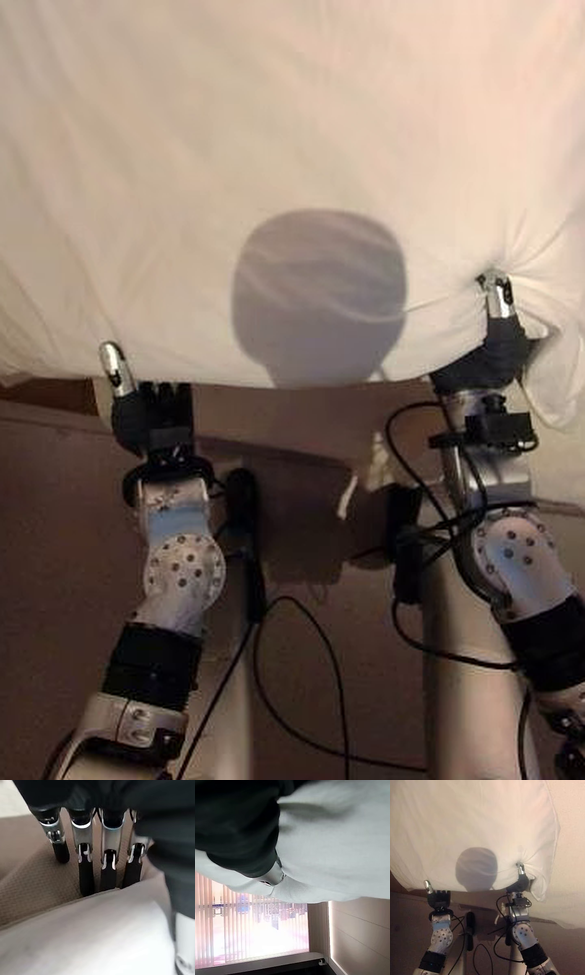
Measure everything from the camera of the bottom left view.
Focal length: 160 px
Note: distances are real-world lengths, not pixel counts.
what is distance between the spot at (53, 781) and the spot at (166, 874)
A rough figure will do.
=> 6 cm
What is the depth value of the spot at (166, 874)? A rough figure will do.
=> 7 cm
Would you say the spot at (53, 781) lies more than 5 cm from where the camera is?
=> yes
Distance from camera: which is greater, the spot at (147, 884) or the spot at (4, 937)?
=> the spot at (147, 884)
What's the distance from my viewpoint to the spot at (55, 845)? A rough figure will do.
=> 12 cm
